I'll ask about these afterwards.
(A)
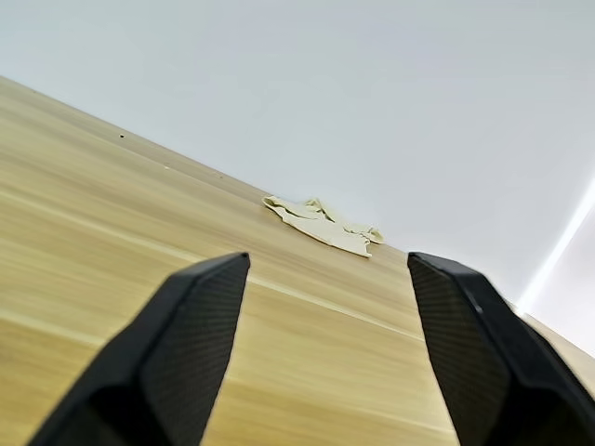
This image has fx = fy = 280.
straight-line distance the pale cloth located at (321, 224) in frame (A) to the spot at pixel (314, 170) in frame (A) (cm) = 12.4
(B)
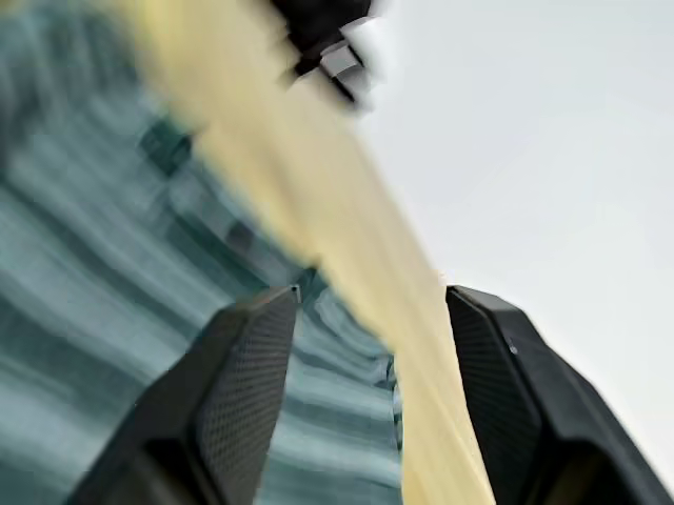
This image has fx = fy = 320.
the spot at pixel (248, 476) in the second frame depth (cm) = 6.7
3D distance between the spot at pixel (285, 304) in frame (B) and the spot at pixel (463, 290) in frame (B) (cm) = 5.1
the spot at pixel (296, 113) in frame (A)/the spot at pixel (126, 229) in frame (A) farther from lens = spot at pixel (296, 113) in frame (A)
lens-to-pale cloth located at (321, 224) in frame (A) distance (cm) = 56.1
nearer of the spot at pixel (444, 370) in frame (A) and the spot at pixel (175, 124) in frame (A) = spot at pixel (444, 370) in frame (A)
